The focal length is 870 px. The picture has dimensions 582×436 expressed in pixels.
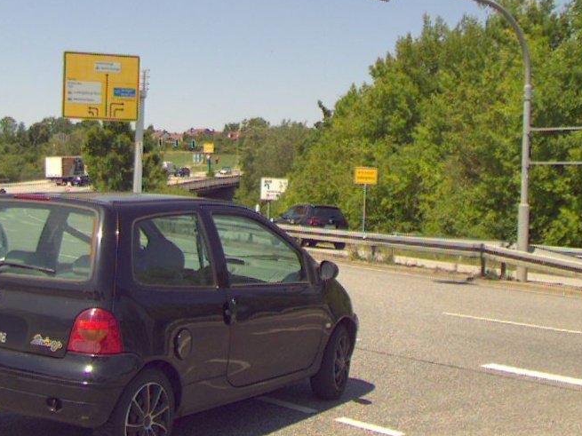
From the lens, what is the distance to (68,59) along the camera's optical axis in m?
46.0

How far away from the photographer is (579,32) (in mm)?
28023

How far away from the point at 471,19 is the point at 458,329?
35991mm

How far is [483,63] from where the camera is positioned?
3409 cm

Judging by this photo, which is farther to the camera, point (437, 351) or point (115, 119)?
point (115, 119)

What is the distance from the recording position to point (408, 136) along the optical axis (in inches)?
1537

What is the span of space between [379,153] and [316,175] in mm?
5666

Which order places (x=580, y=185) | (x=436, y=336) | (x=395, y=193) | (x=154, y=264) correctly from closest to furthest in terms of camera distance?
(x=154, y=264), (x=436, y=336), (x=580, y=185), (x=395, y=193)

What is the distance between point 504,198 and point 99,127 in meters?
34.7

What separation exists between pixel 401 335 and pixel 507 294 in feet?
20.5

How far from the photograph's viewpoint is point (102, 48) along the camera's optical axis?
1838 inches

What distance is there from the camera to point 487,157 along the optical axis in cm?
3383

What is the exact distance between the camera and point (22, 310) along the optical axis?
3.90 m

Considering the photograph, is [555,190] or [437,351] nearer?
[437,351]

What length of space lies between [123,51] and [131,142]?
1141 cm

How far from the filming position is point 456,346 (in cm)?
897

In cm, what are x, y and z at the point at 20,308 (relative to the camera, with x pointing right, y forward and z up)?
(-128, 400, -41)

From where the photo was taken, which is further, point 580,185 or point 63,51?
point 63,51

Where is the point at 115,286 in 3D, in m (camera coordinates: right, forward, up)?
(-0.87, 4.28, -0.33)

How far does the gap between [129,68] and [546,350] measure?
40.8 meters

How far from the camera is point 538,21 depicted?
130 ft

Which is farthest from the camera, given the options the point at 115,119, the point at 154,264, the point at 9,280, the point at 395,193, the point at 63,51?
the point at 115,119

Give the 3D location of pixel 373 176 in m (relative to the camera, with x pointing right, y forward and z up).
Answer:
(3.38, 37.96, 1.74)
